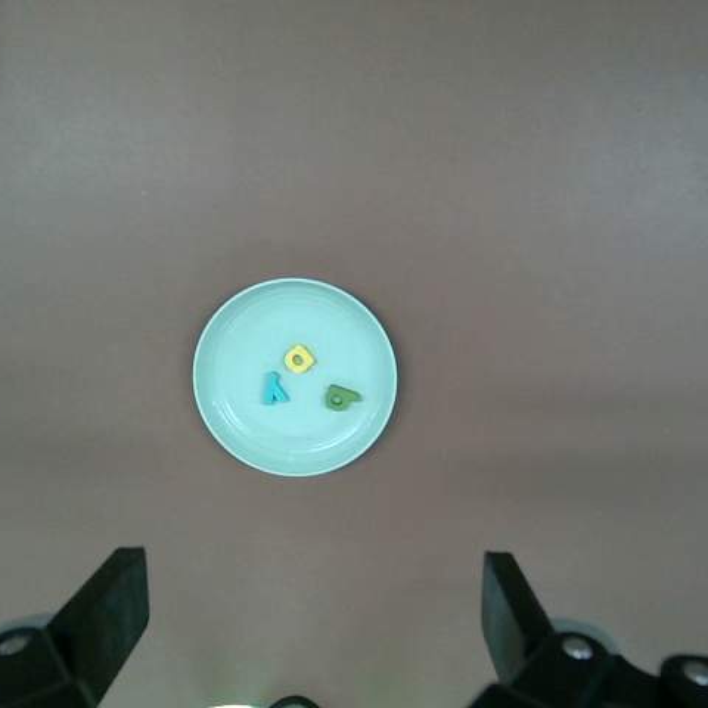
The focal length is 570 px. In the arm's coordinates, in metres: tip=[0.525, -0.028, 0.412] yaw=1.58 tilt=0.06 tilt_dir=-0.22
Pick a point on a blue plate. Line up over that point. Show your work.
Blue plate: at (292, 416)
Where the gripper would land: (348, 345)
Offset right in the image ≈ -0.058 m
Offset up in the image ≈ -0.073 m
Image right, in the arm's axes = (cos(yaw), sin(yaw)) = (cos(1.58), sin(1.58)) = (-0.009, 1.000)
Image up, in the arm's axes = (-sin(yaw), cos(yaw)) = (-1.000, -0.009)
Move = offset right * image right + offset up * image up = -0.058 * (-0.009, 1.000) + (-0.073) * (-1.000, -0.009) = (0.074, -0.057) m
Target = tip + move = (0.525, -0.028) + (0.074, -0.057) = (0.599, -0.085) m
Length of the move = sqrt(0.074^2 + (-0.057)^2) = 0.093 m
Lined up before moving (within 0.02 m)? 0.093 >= 0.02, so no
